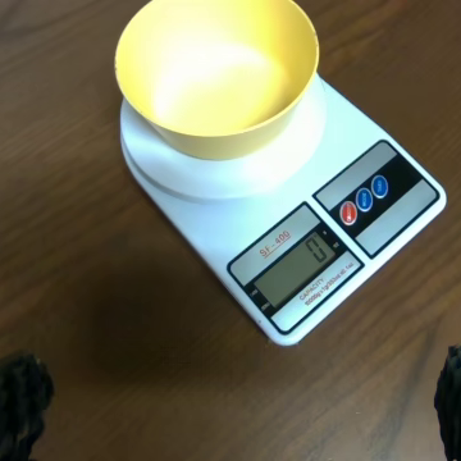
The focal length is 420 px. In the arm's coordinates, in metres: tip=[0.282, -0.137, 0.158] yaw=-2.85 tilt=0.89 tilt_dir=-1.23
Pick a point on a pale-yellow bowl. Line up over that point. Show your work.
Pale-yellow bowl: pixel (217, 77)
Spot straight below the gripper: (260, 404)
Error right in the image ≈ -0.029 m
Error up in the image ≈ 0.207 m
Image right, in the arm's axes = (cos(yaw), sin(yaw)) = (cos(-2.85), sin(-2.85)) = (-0.958, -0.287)
Image up, in the arm's axes = (-sin(yaw), cos(yaw)) = (0.287, -0.958)
Move = error right × image right + error up × image up = -0.029 × (-0.958, -0.287) + 0.207 × (0.287, -0.958) = (0.087, -0.190) m
Target = tip + move = (0.282, -0.137) + (0.087, -0.190) = (0.369, -0.327) m
Length of the move = √(0.087² + (-0.190)²) = 0.209 m
Lined up before the move (within 0.02 m)? 0.209 ≥ 0.02, so no
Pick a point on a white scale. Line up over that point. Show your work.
White scale: pixel (347, 219)
Spot straight below the gripper: (260, 404)
Error right in the image ≈ 0.057 m
Error up in the image ≈ 0.110 m
Image right, in the arm's axes = (cos(yaw), sin(yaw)) = (cos(-2.85), sin(-2.85)) = (-0.958, -0.287)
Image up, in the arm's axes = (-sin(yaw), cos(yaw)) = (0.287, -0.958)
Move = error right × image right + error up × image up = 0.057 × (-0.958, -0.287) + 0.110 × (0.287, -0.958) = (-0.023, -0.122) m
Target = tip + move = (0.282, -0.137) + (-0.023, -0.122) = (0.259, -0.259) m
Length of the move = √((-0.023)² + (-0.122)²) = 0.124 m
Lined up before the move (within 0.02 m)? 0.124 ≥ 0.02, so no
